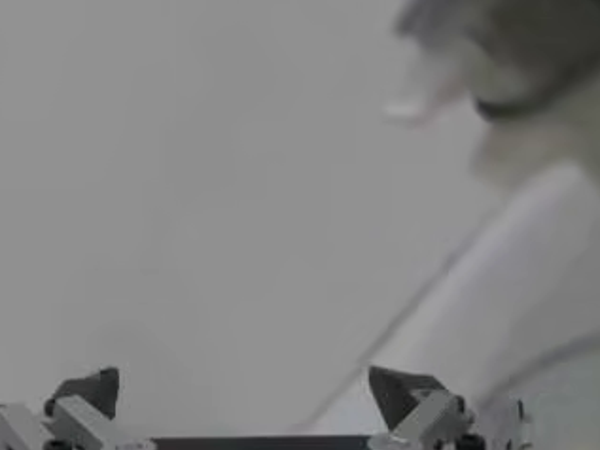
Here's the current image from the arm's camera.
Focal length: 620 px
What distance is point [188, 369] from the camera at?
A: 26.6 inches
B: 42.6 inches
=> A
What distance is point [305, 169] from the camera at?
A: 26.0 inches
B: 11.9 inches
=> A
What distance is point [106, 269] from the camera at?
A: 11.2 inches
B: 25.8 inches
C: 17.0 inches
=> B
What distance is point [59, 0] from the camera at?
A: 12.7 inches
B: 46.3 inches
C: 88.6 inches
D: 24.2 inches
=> D
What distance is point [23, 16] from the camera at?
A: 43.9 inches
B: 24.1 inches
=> B
